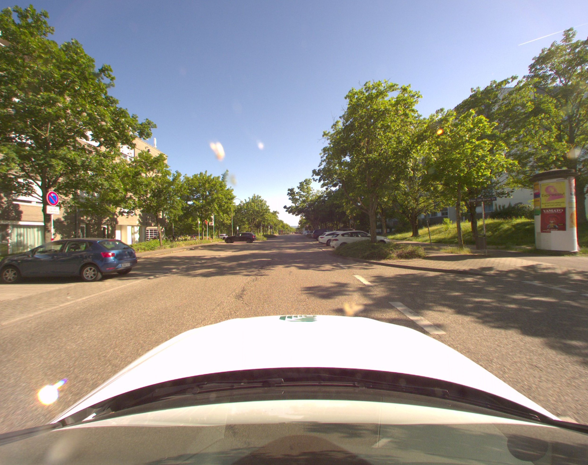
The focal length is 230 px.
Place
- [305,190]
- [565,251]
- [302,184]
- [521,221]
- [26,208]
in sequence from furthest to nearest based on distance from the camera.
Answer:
[305,190], [302,184], [521,221], [26,208], [565,251]

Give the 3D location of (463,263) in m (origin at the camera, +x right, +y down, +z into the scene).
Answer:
(6.92, 1.26, 9.34)

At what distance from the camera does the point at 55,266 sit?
24.6 feet

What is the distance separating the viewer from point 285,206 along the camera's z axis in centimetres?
4810

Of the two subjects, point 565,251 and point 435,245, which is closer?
point 565,251

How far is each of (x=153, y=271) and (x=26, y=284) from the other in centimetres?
350

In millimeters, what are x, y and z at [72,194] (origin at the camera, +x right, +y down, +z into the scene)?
(-10828, -1813, 11179)

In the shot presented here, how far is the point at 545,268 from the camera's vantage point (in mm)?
8129

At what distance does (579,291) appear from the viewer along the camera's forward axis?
559cm

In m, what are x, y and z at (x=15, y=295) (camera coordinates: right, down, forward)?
(-6.96, 1.55, 5.76)

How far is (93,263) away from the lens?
7621 mm

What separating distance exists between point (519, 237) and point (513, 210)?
2513 centimetres

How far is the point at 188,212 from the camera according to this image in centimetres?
2735

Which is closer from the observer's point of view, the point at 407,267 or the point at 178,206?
the point at 407,267

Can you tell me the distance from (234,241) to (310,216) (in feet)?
95.0

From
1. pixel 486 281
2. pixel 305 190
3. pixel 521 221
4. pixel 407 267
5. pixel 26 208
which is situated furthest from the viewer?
pixel 305 190

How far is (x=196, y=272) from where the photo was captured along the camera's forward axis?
9386 mm

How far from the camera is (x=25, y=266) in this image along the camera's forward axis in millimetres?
7489

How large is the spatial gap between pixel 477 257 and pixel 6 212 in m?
26.6

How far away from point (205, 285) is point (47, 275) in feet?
18.2

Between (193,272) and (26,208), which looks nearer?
(193,272)

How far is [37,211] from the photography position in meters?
15.7

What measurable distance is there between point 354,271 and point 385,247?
5.28m
